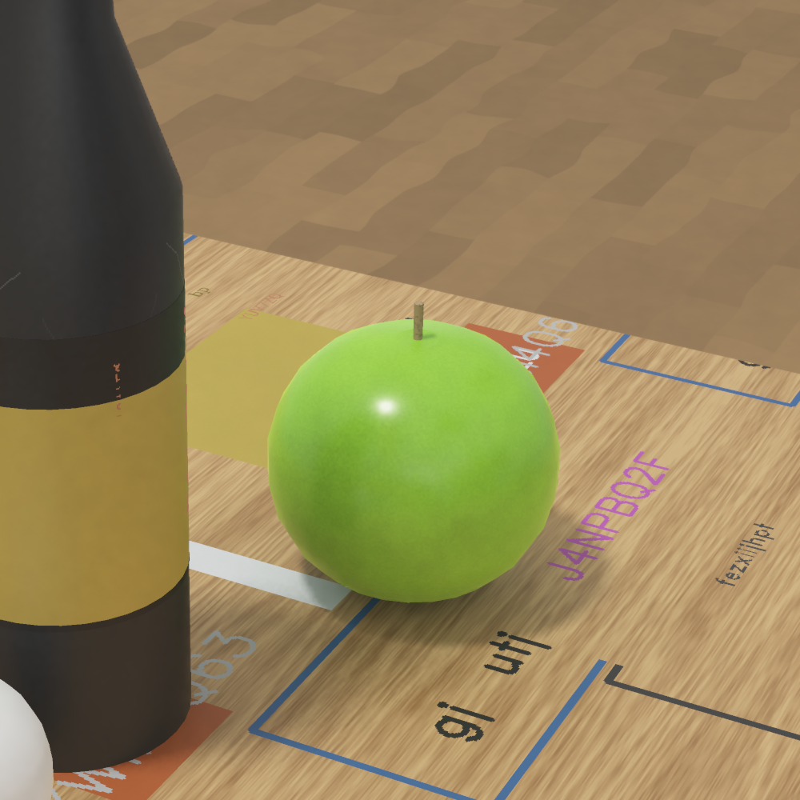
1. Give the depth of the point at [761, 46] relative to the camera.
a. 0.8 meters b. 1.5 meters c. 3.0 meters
c
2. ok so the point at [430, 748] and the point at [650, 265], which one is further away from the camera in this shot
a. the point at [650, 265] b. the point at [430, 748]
a
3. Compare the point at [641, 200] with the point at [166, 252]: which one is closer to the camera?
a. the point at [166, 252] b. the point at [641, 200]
a
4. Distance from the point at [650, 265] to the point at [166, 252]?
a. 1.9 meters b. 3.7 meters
a
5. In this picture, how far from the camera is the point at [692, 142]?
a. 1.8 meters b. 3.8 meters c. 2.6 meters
c
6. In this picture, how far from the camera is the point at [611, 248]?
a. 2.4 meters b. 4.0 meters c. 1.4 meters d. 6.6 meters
a
